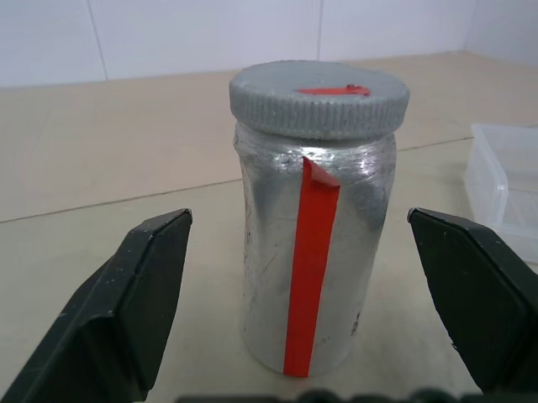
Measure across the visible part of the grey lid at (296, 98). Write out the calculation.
True size ≈ 4.2 cm
Opposite edges: (230, 95), (406, 104)
Apparent size = √((406 - 230)² + (104 - 95)²) = 176 px
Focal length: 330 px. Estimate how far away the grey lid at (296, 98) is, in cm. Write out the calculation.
Distance from the camera = focal length · true size / apparent size = 330 · 4.2 / 176 = 7.9 cm
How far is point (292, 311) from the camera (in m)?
0.11
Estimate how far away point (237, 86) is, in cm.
8.0
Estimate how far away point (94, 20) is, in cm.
51.3
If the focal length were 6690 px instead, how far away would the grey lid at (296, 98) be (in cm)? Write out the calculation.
Distance from the camera = focal length · true size / apparent size = 6690 · 4.2 / 176 = 159.6 cm
